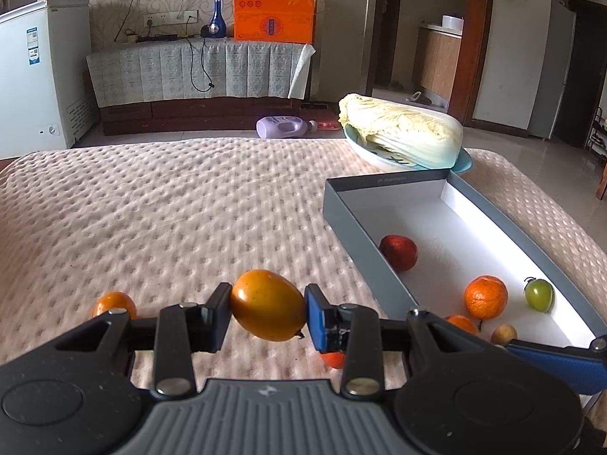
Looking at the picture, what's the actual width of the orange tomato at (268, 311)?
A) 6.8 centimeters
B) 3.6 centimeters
B
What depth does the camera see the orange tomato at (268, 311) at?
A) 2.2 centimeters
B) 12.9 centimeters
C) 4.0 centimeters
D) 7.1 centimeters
B
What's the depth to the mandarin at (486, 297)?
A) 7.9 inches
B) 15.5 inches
A
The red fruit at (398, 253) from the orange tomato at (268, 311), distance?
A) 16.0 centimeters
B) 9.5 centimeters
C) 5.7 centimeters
A
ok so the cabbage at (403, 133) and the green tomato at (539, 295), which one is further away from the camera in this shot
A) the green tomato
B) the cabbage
B
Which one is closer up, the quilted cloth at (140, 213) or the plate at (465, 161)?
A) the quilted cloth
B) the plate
A
